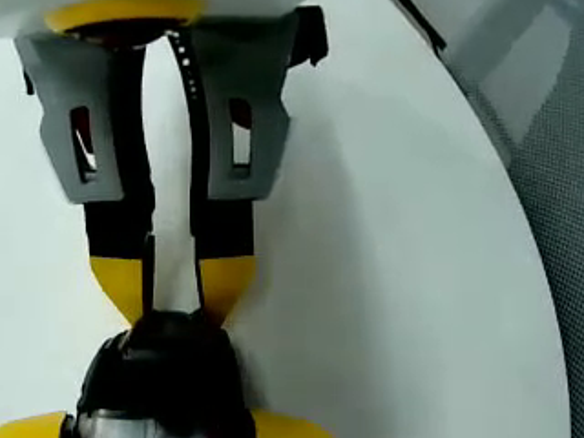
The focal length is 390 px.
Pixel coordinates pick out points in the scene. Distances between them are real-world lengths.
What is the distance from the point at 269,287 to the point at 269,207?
46 millimetres

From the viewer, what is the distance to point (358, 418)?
0.160m

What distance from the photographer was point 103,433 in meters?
0.069

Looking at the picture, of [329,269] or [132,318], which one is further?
[329,269]

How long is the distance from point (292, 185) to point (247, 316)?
0.081m

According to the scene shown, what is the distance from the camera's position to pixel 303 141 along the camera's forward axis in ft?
0.784

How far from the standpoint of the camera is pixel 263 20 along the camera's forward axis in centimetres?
10.2

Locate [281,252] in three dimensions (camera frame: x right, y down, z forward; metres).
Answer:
(-0.005, 0.017, 0.195)

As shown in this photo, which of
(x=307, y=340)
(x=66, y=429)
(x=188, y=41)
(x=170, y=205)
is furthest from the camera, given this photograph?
(x=170, y=205)

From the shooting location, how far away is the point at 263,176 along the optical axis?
0.423 ft

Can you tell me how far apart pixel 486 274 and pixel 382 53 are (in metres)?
0.208

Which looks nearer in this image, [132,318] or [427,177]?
[132,318]

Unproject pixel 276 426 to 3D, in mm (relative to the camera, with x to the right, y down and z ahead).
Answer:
(-1, 56, 94)

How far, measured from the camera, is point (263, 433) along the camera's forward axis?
0.292ft

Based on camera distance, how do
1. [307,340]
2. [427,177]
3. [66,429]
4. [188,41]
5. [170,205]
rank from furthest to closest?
[427,177]
[170,205]
[307,340]
[188,41]
[66,429]

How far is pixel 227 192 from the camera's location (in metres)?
0.128

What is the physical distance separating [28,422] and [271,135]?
11.4cm

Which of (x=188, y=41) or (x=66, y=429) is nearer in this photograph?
(x=66, y=429)

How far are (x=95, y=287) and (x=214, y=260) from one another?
2.76 inches

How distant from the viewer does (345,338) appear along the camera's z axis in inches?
7.03

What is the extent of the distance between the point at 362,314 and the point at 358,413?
0.048m

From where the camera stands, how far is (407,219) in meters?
0.225

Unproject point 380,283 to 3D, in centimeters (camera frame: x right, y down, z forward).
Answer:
(4.8, 3.3, 19.8)
